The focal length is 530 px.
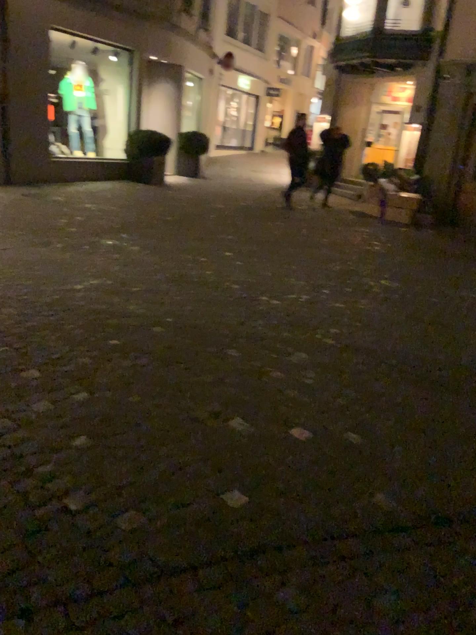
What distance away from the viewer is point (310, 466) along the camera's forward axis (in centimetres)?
237

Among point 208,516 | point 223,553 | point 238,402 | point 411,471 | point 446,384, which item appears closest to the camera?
point 223,553

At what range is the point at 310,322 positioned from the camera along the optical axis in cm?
415

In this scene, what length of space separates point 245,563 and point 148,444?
762mm

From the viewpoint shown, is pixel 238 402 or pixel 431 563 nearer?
pixel 431 563

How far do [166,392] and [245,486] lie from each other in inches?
32.7

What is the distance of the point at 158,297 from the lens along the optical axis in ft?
14.1

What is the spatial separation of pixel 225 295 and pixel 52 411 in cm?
228

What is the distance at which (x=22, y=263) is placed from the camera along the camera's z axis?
4.75 metres

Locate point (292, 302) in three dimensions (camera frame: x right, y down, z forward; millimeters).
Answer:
(480, -68, 4570)

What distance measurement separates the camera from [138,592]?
163cm

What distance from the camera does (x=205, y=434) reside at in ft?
8.20

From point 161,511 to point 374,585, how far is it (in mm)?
790

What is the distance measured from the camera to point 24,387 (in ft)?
8.87

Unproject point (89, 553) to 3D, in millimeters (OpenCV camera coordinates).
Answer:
(-490, 804, 1751)

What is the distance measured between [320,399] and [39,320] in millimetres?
1940

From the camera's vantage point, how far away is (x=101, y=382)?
285 cm

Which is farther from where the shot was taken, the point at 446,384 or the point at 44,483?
the point at 446,384

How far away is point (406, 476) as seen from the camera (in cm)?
239

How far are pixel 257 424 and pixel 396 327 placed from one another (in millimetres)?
2088

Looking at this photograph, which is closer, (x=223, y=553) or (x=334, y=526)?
(x=223, y=553)

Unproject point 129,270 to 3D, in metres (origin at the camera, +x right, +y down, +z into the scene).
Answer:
(-1.01, -0.37, 4.92)

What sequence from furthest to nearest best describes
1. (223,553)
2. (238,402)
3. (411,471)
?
(238,402), (411,471), (223,553)
